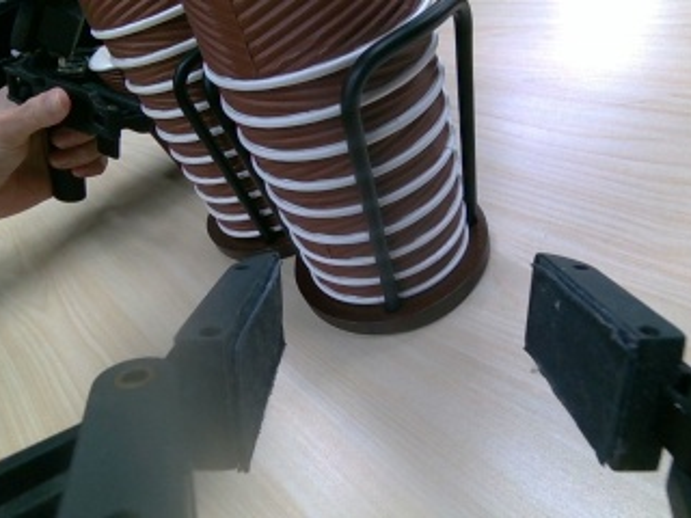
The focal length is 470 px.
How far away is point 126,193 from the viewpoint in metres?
0.429

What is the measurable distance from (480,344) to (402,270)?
4.9 centimetres

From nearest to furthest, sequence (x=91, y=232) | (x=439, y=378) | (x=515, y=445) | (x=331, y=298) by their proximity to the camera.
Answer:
(x=515, y=445), (x=439, y=378), (x=331, y=298), (x=91, y=232)

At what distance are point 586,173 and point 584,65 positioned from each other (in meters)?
0.127

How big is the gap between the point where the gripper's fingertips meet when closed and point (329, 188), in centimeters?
7.5

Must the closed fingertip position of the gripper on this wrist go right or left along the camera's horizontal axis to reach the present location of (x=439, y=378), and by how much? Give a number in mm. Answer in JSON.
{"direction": "right", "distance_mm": 28}

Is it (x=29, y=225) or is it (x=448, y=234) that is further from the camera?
(x=29, y=225)

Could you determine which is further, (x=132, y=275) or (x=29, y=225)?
(x=29, y=225)

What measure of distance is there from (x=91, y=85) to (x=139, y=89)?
120 mm

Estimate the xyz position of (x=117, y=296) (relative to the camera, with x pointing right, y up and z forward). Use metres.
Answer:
(-0.155, -0.026, 0.325)

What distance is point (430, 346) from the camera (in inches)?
8.61

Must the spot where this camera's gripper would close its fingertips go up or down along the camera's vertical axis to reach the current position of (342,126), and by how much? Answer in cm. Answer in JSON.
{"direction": "up", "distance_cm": 5.2}

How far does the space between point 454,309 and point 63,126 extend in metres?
0.306

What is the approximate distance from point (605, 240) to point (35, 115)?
353 mm

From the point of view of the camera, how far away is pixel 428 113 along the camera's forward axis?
175mm

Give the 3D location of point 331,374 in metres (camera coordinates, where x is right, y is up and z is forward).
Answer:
(-0.006, -0.055, 0.226)

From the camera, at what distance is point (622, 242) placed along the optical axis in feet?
0.731

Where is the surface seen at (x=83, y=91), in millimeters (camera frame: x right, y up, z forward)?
(-175, 112, 318)

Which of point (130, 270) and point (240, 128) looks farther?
point (130, 270)

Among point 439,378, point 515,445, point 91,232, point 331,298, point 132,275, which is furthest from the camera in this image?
point 91,232

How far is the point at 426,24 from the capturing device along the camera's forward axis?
0.476ft

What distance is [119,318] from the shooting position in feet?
1.013

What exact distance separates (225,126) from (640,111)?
251 millimetres

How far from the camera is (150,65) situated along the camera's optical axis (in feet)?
0.736

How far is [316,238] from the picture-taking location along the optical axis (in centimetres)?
20.2

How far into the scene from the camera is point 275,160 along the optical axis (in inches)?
6.96

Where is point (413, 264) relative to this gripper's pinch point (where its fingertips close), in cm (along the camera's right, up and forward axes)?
(1.8, 0.4, 10.0)
